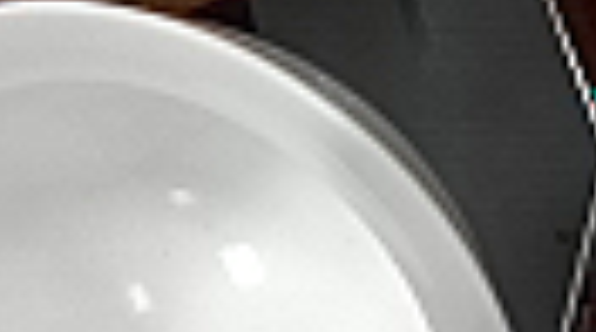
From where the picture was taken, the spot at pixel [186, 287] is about 0.166 m away.
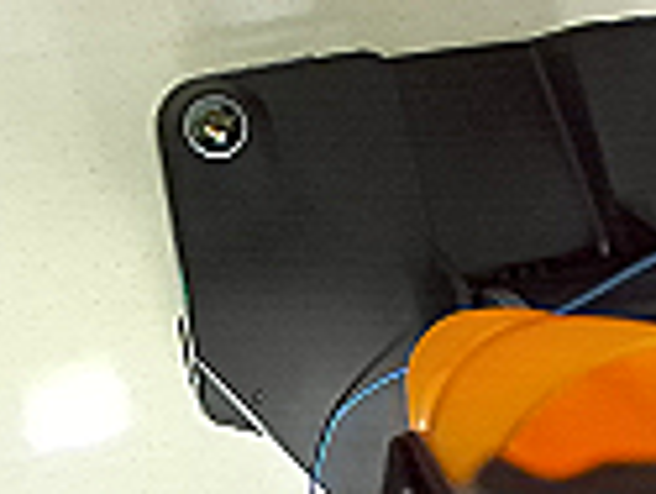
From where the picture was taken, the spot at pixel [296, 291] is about 0.413 m away.
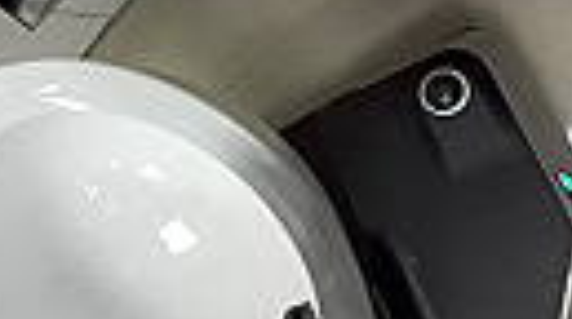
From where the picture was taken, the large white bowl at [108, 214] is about 0.192 m away.
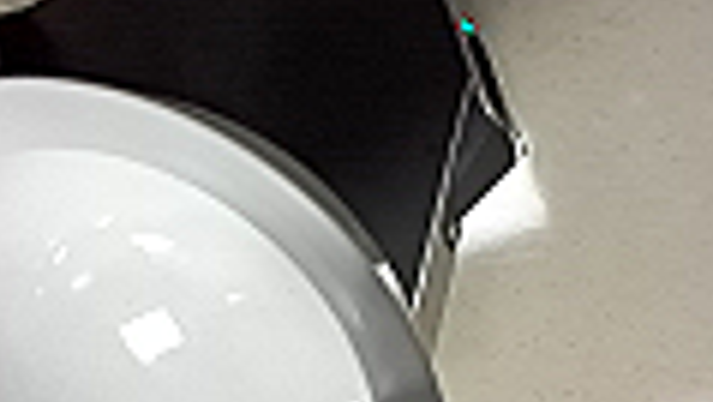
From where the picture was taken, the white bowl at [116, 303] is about 0.168 m away.
